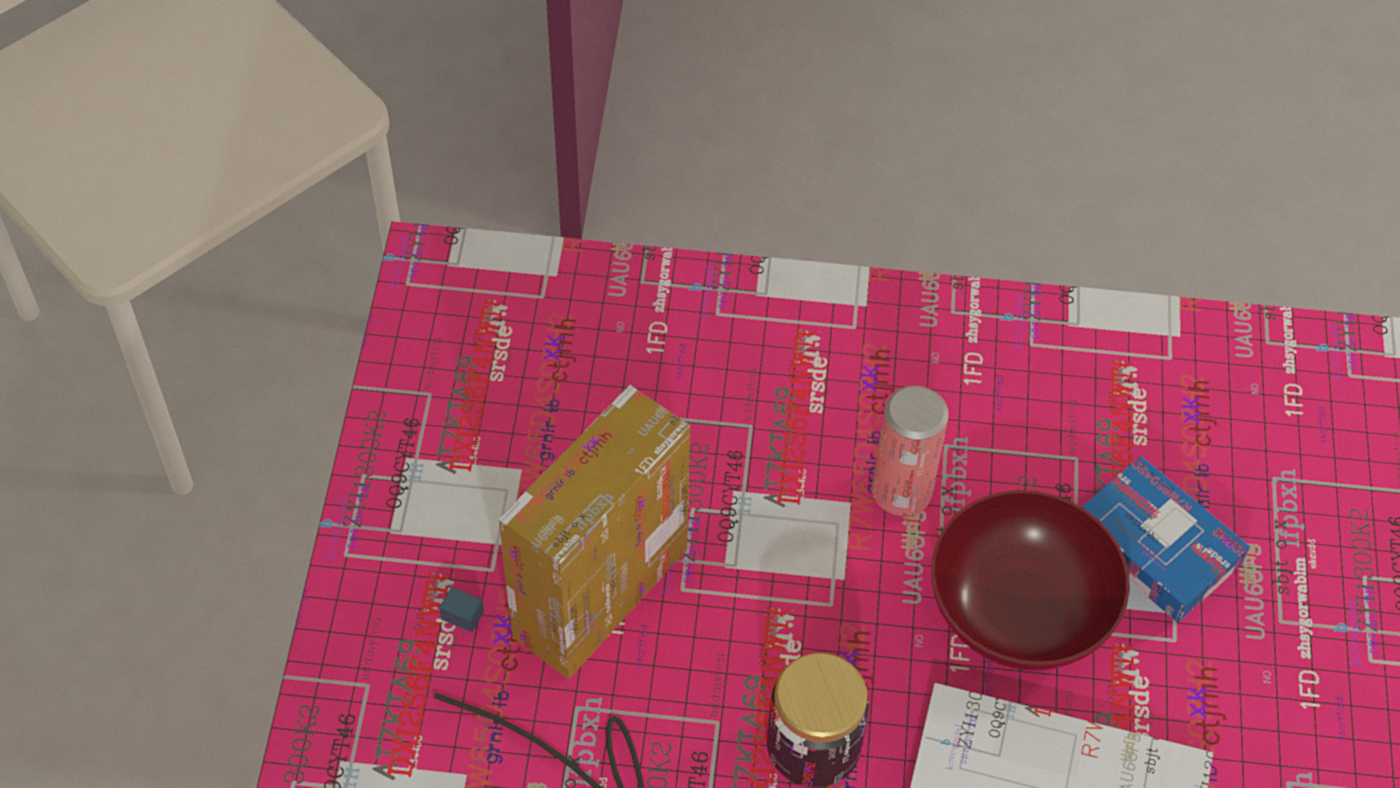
farther from camera (the spot at pixel (1169, 12) vs the can at (909, 450)) - the spot at pixel (1169, 12)
additional distance the spot at pixel (774, 66) beyond the box at (597, 530) - 1.66 m
larger camera distance the bowl at (1029, 579) or the spot at pixel (1330, 72) - the spot at pixel (1330, 72)
the spot at pixel (1037, 604) depth value - 1.83 m
Euclidean distance the box at (597, 530) to the can at (909, 450) - 0.29 m
depth reading for the spot at pixel (895, 51) - 3.34 m
depth reading for the spot at pixel (1065, 512) - 1.83 m
camera range to the spot at pixel (296, 291) - 3.06 m
